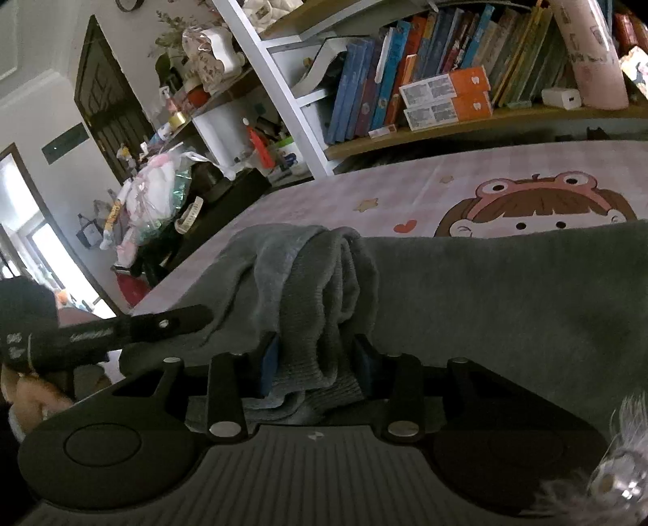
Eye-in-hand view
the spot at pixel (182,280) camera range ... 19.4 inches.
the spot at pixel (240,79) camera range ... 24.5 inches.
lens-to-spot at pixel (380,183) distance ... 16.8 inches.
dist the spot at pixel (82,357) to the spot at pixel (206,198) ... 23.2 inches.
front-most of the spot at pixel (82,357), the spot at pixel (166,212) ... The spot at pixel (82,357).
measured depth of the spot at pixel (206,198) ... 27.2 inches.
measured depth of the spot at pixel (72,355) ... 6.0 inches.
